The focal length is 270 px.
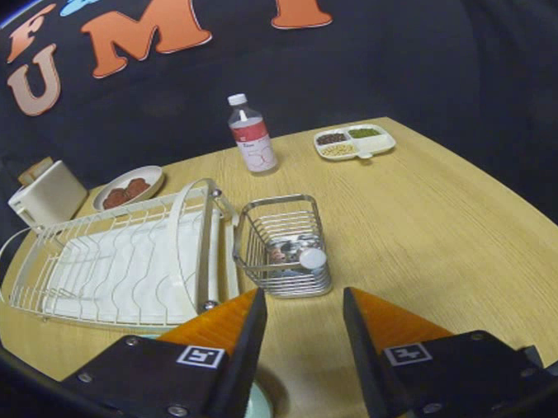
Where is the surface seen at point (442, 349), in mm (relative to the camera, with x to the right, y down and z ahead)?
(54, 56, 67)

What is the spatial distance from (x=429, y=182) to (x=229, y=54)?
0.548 metres

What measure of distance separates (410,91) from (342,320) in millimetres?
696

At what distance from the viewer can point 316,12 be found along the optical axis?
0.475 meters

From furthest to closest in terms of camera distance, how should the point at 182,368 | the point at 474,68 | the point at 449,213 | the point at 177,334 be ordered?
the point at 474,68 > the point at 449,213 > the point at 177,334 > the point at 182,368

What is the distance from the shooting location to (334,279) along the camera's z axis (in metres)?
0.292

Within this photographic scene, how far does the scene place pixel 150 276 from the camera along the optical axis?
349mm

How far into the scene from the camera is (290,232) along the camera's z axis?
32.7 cm

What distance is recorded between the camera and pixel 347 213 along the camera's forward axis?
0.383 m

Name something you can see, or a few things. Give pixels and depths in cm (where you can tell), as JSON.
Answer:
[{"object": "white box", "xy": [47, 194]}, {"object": "pale green plate", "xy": [255, 414]}, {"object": "clear bottle", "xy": [252, 134]}, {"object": "small wire basket", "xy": [284, 243]}, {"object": "small plate", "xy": [129, 187], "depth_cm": 57.8}, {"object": "white wire dish rack", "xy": [123, 264]}]

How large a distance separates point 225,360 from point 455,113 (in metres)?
0.900

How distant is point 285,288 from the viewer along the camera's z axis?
26.0cm

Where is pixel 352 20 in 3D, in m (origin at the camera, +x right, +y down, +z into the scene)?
(0.170, -0.530, 0.487)

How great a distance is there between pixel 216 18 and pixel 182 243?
0.576 metres

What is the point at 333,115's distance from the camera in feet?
2.212

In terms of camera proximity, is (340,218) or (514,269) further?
(340,218)

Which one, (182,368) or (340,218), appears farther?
(340,218)

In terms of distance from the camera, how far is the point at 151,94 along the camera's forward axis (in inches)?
23.12
